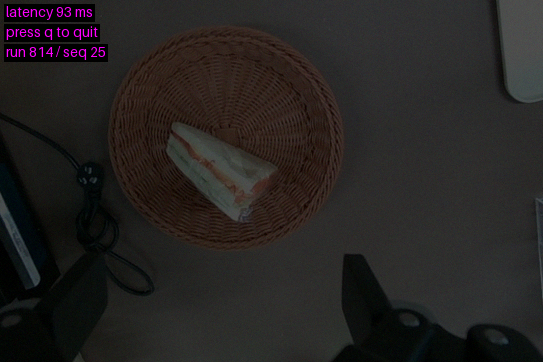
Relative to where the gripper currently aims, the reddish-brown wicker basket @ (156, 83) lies 0.114 meters to the left and 0.052 meters up.
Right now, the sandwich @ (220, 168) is 0.299 meters from the gripper tips.
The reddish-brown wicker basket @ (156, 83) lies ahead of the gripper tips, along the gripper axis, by 0.362 meters.
